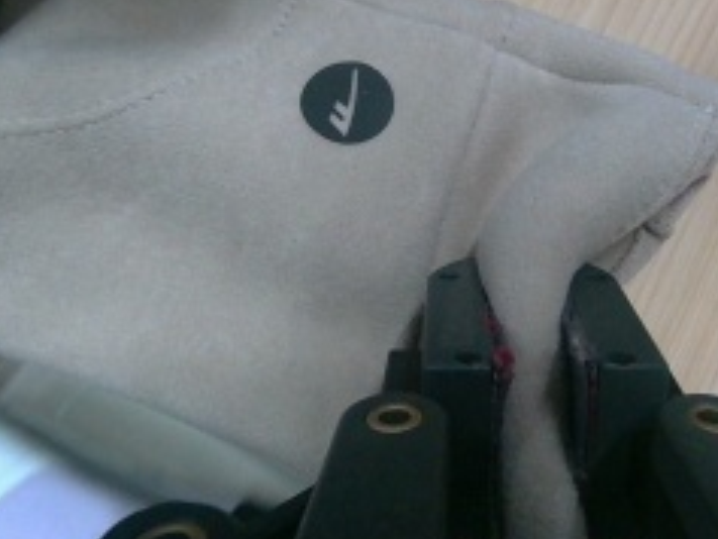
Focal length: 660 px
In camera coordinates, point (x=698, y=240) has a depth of 8.9 inches.
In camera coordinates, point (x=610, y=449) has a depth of 2.9 inches.
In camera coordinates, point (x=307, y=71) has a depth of 6.4 inches.
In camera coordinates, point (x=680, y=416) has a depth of 2.7 inches.
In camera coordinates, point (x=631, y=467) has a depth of 2.9 inches.
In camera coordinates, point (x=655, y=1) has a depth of 10.8 inches.
